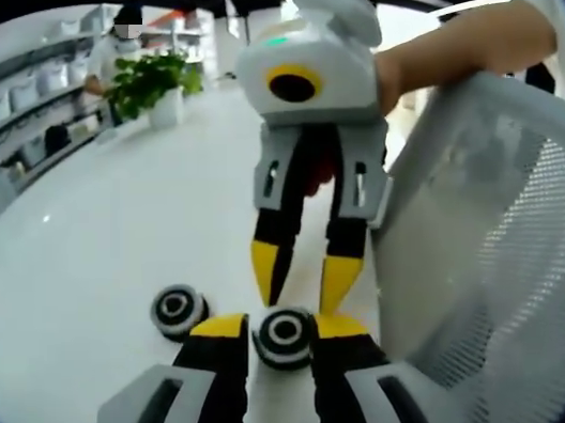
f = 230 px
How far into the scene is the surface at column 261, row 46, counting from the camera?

Depth: 8.4 centimeters.

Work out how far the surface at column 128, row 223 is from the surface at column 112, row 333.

Somewhere around 16.0 centimeters.

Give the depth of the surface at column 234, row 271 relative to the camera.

Roughly 18.6 centimeters from the viewpoint.

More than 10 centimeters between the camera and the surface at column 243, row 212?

yep

